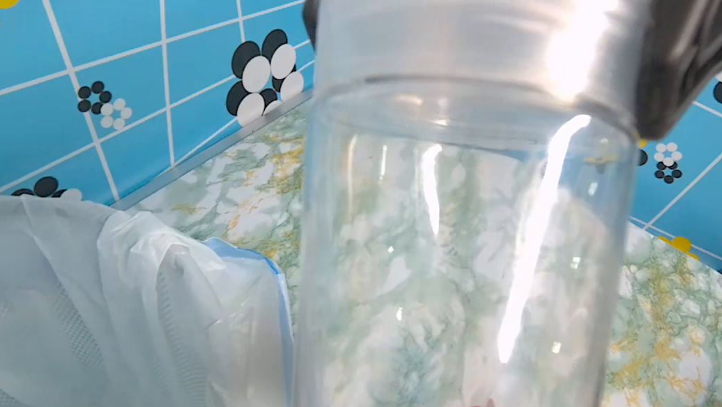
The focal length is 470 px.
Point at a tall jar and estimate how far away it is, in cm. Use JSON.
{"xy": [486, 294], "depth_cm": 6.2}
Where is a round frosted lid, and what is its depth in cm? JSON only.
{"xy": [477, 9], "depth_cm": 5.9}
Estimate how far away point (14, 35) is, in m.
0.442
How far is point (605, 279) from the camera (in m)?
0.066
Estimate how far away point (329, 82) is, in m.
0.070
